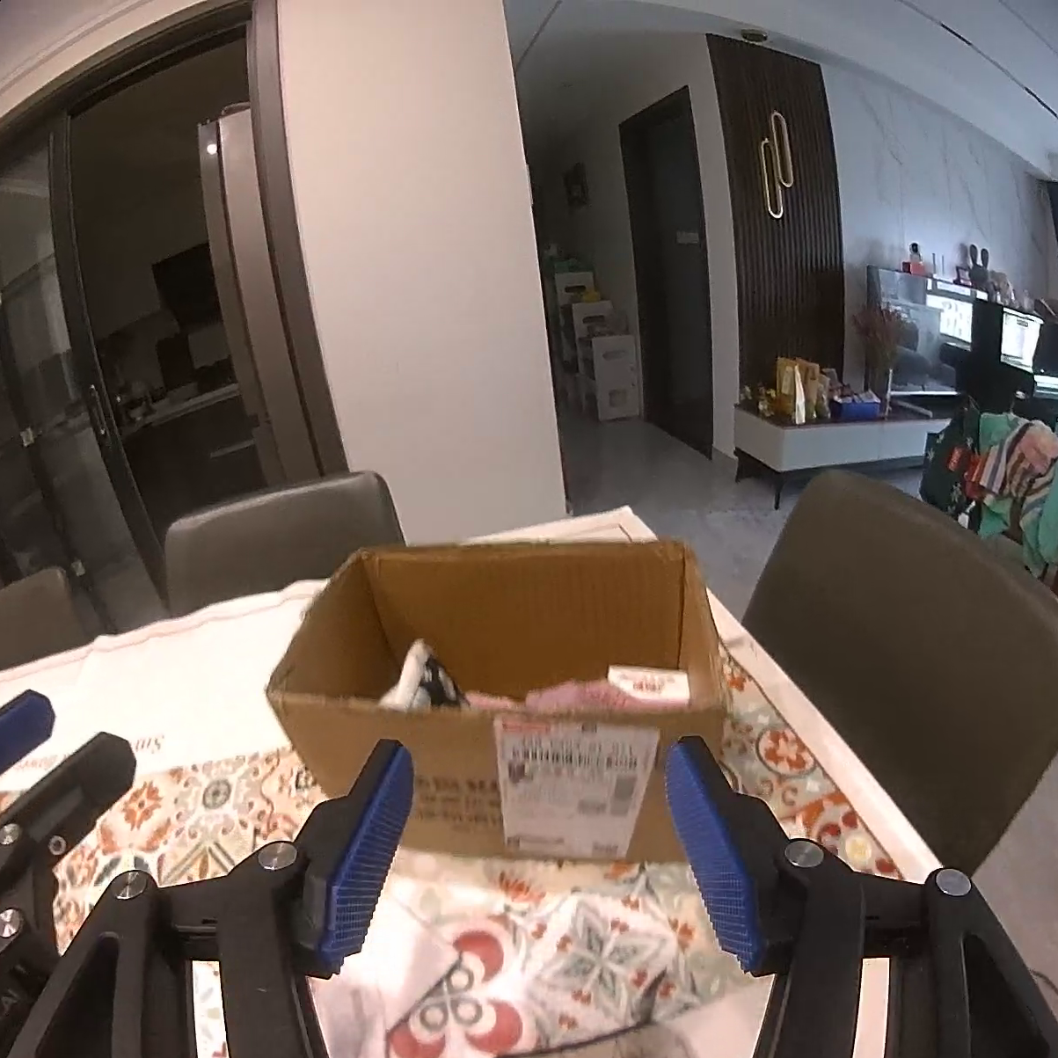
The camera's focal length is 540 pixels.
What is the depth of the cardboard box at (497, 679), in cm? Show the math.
Actual size: about 19.8 cm
Opposite edges: (497, 544), (497, 856)
Size in the image = 856 - 544 = 312 px
Distance = focal length * actual size / size in the image = 540 * 19.8 / 312 = 34.3 cm
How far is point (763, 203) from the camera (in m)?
1.776
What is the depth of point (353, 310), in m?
1.147
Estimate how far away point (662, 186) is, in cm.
230.1
